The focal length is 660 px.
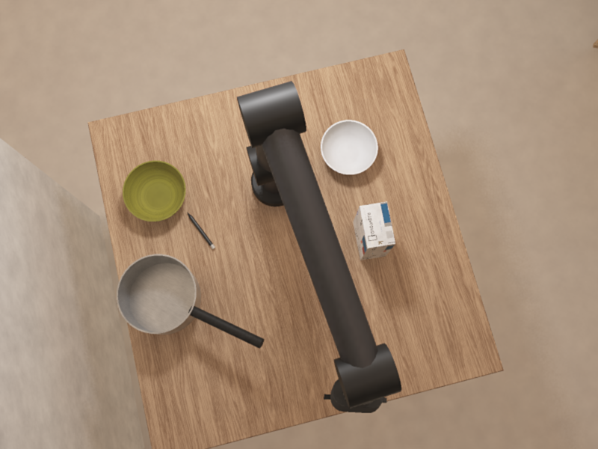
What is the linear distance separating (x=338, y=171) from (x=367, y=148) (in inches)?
4.06

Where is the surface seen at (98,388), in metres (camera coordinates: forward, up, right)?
(1.869, -0.463, -0.567)

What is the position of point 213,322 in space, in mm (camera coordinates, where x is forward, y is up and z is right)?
(1389, -205, -180)

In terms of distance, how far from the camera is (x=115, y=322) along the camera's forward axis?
224.2 centimetres

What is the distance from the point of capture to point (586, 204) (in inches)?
95.12

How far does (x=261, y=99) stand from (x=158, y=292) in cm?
63.9

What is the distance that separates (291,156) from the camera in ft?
3.449

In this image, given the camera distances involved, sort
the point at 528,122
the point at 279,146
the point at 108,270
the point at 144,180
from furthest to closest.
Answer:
the point at 528,122
the point at 108,270
the point at 144,180
the point at 279,146

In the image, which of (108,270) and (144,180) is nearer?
(144,180)

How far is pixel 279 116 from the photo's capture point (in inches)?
40.73

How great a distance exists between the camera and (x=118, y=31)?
2546 mm

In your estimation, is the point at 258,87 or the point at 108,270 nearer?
the point at 258,87

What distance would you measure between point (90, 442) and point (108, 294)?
2.113ft

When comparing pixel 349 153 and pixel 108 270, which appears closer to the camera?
pixel 349 153

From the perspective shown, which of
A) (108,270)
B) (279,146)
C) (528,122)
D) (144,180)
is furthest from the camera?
(528,122)

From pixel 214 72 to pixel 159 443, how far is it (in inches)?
59.29

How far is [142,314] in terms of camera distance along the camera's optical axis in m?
1.491

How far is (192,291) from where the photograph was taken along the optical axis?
1.503 meters

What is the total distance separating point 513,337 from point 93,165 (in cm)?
163.1

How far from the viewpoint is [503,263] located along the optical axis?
2367mm

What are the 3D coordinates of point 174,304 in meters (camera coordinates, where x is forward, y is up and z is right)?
(1.496, -0.180, -0.281)

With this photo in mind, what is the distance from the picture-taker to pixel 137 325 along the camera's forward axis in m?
1.434

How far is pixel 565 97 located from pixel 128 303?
1.846m
